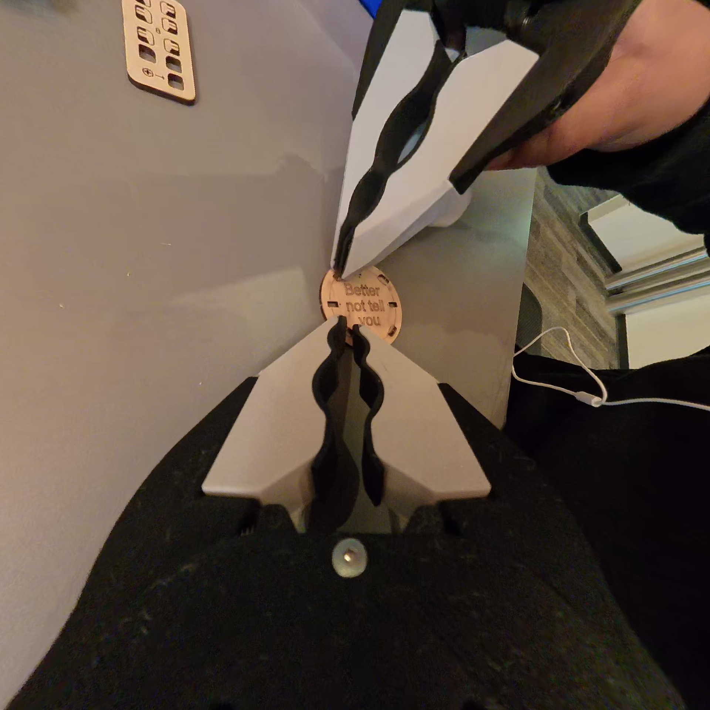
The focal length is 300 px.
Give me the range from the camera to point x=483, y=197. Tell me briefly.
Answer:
Looking through the camera, point x=483, y=197 is about 10.6 in away.
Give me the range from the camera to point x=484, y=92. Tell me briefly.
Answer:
Looking through the camera, point x=484, y=92 is about 4.0 in away.
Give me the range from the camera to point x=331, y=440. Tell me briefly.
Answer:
Looking through the camera, point x=331, y=440 is about 3.0 in away.
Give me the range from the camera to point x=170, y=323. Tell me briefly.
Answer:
Looking through the camera, point x=170, y=323 is about 4.5 in away.
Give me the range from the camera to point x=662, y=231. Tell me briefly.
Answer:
Looking through the camera, point x=662, y=231 is about 91.5 in away.
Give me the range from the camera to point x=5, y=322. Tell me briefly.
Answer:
Looking through the camera, point x=5, y=322 is about 3.6 in away.
